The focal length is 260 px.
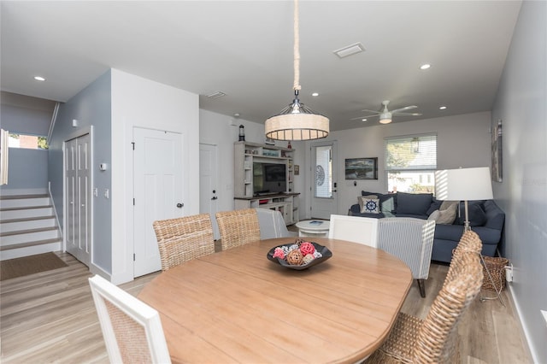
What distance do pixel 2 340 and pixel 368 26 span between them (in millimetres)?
4002

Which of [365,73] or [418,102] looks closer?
[365,73]

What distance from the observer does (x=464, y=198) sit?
258 centimetres

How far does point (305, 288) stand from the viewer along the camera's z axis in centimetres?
125

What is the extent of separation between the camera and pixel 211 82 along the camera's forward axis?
350cm

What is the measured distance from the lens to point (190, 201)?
3.93 meters

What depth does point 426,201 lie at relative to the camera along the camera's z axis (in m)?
5.15

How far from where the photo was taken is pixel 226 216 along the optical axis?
2.21 meters

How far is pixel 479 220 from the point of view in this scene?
3.44 meters

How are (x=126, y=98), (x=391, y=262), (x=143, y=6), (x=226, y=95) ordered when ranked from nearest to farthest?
(x=391, y=262) < (x=143, y=6) < (x=126, y=98) < (x=226, y=95)

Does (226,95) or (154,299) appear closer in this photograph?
(154,299)

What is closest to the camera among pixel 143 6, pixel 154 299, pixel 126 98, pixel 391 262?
pixel 154 299

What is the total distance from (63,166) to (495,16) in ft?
19.5

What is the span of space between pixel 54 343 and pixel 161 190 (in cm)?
196

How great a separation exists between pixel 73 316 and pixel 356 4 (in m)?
3.64

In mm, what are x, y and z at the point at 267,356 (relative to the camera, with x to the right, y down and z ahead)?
(-17, 524, 774)

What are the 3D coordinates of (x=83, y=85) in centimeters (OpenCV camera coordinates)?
(-262, -132, 355)

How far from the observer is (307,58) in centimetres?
278

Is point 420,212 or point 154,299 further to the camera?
point 420,212

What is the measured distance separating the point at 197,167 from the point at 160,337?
3572 millimetres

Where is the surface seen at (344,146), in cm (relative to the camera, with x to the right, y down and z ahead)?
(190, -96, 697)

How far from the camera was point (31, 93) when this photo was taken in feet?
12.4

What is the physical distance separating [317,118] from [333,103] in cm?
321
